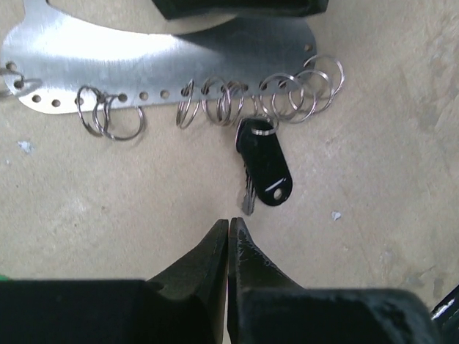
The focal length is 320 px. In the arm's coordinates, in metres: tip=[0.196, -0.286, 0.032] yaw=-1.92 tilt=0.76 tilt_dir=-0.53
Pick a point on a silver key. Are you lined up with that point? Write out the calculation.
Silver key: at (250, 194)
Where the gripper would land, going straight down: (225, 213)
Error right in the picture ≈ 0.012 m
Error up in the picture ≈ 0.011 m
Picture right, in the arm's axes = (cos(yaw), sin(yaw)) = (cos(-1.92), sin(-1.92)) = (-0.342, -0.940)
Picture up, in the arm's axes = (-sin(yaw), cos(yaw)) = (0.940, -0.342)
Move = error right × picture right + error up × picture up = 0.012 × (-0.342, -0.940) + 0.011 × (0.940, -0.342) = (0.006, -0.015) m
Goal = tip + move = (0.196, -0.286) + (0.006, -0.015) = (0.202, -0.301) m
Distance to move = √(0.006² + (-0.015)²) = 0.016 m
Lined up (within 0.02 m)? 0.016 < 0.02, so yes
